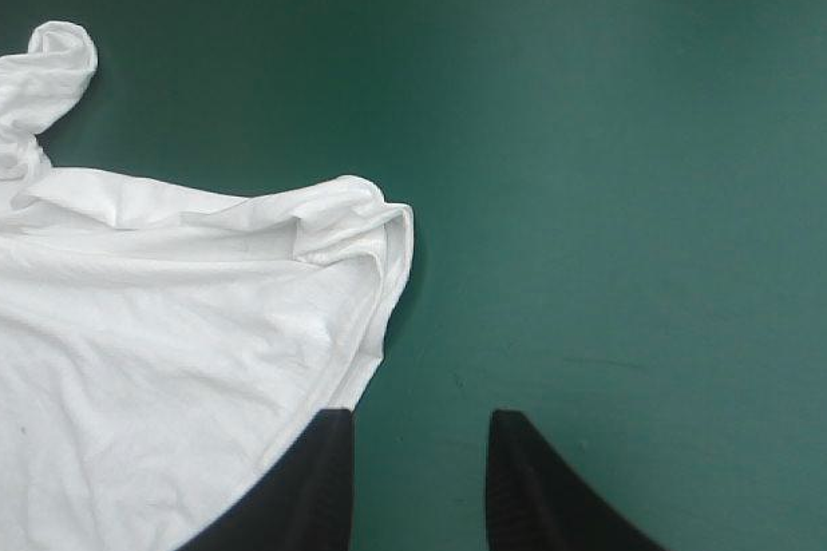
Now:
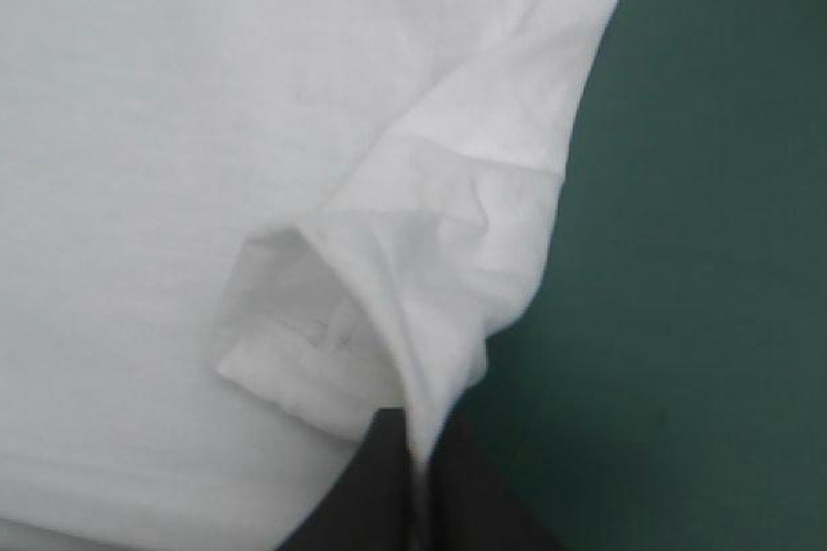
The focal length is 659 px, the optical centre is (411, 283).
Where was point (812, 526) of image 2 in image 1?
[670, 500]
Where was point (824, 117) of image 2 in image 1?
[658, 292]
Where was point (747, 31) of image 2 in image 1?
[616, 252]
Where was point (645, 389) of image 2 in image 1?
[581, 436]
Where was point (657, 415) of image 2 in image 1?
[588, 448]
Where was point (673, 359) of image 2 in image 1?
[593, 419]
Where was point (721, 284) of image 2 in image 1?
[614, 379]
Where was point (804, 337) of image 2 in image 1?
[657, 404]
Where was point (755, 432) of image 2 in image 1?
[637, 454]
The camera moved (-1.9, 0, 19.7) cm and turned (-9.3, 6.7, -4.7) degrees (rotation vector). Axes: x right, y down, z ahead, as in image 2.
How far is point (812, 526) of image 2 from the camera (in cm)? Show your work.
In image 1: (670, 500)
Lens distortion: small
Corrected for the turn = (670, 500) rotated by (9.3, -6.7, 4.7) degrees = (563, 397)
Parallax in x = 563 - 812 = -249 px
Pixels from centre = 563 - 411 = 152 px
Depth = (focal length * move right - pixels from centre * move ahead) / parallax = (659 * (-1.9) - 152 * 19.7) / (-249) = (-1252.1 - 2994.4) / (-249) = -4246.5 / (-249) = 17.1 cm
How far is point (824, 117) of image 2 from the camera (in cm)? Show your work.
In image 1: (658, 292)
Lens distortion: small
Corrected for the turn = (658, 292) rotated by (9.3, -6.7, 4.7) degrees = (578, 203)
Parallax in x = 578 - 824 = -246 px
Pixels from centre = 578 - 411 = 167 px
Depth = (focal length * move right - pixels from centre * move ahead) / parallax = (659 * (-1.9) - 167 * 19.7) / (-246) = (-1252.1 - 3289.9) / (-246) = -4542 / (-246) = 18.5 cm
